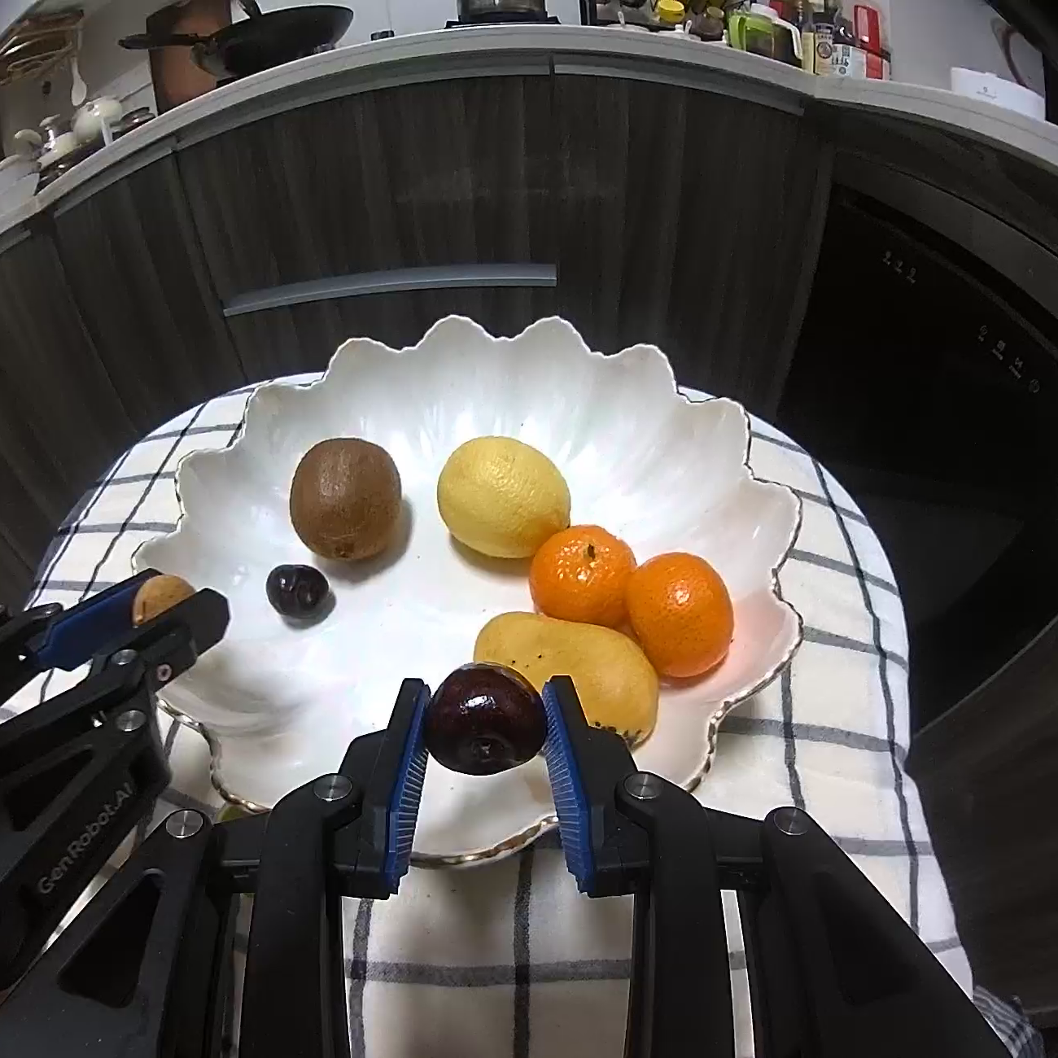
> Determine whether the kiwi at x=344, y=499 is wider than 3 centimetres.
yes
> How far would I have to move to get from the kiwi at x=344, y=499 to the lemon at x=503, y=496 in a straight line?
About 7.2 centimetres.
